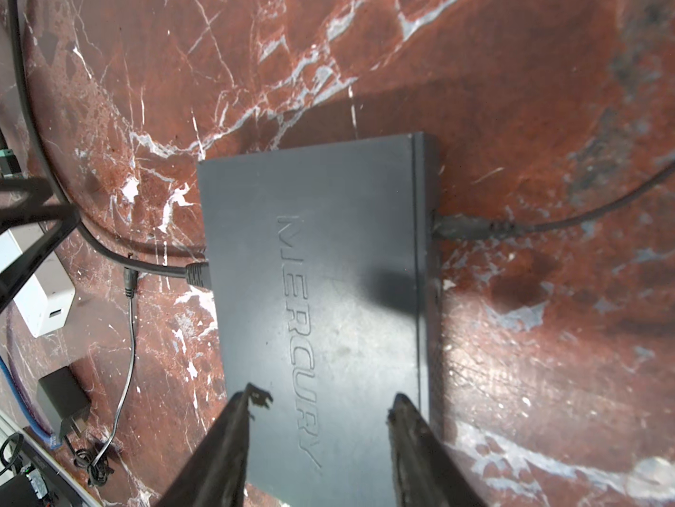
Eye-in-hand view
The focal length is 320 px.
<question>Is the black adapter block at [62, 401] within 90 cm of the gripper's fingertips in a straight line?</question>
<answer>yes</answer>
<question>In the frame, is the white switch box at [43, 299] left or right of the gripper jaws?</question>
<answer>left</answer>
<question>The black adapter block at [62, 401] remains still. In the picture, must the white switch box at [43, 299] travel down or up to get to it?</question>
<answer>down</answer>
